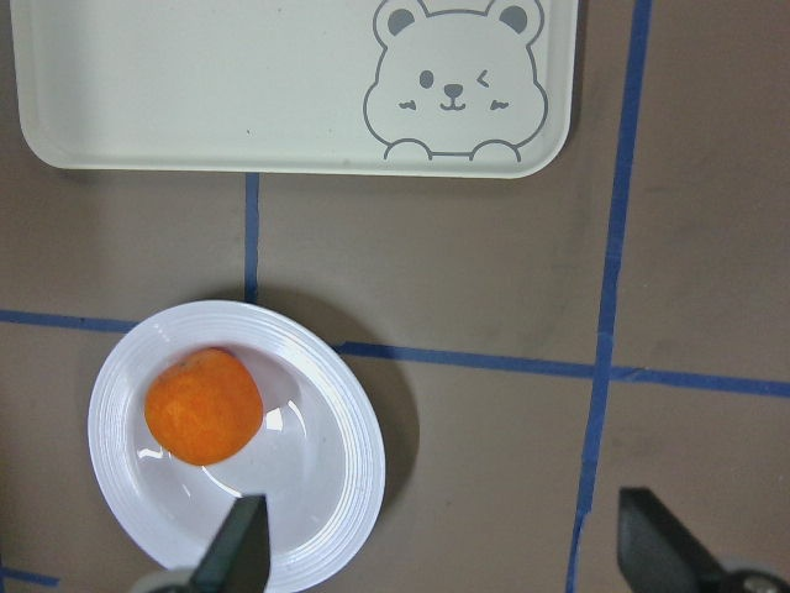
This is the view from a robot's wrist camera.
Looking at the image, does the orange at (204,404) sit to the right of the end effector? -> no
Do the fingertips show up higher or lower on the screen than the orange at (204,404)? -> lower
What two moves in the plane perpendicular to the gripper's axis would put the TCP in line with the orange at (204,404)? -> left: 5.3 in, down: 1.3 in
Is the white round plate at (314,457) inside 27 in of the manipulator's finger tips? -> yes
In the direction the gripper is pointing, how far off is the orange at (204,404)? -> 7.8 in
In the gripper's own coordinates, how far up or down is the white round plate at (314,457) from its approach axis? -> down: 3.5 in
